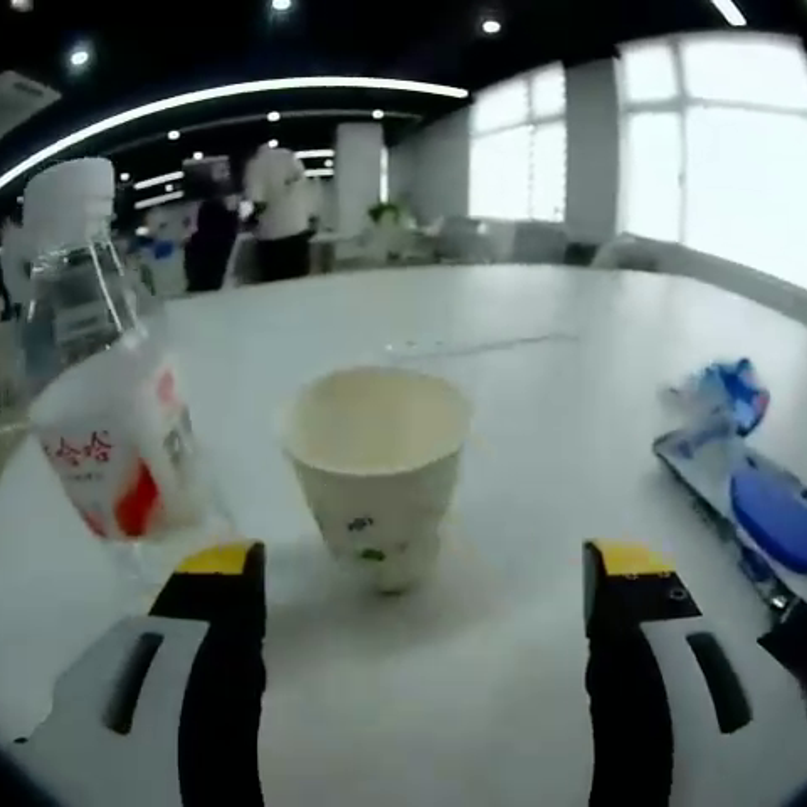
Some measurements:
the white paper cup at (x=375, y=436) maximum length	3.2 inches
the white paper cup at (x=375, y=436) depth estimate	5.6 inches
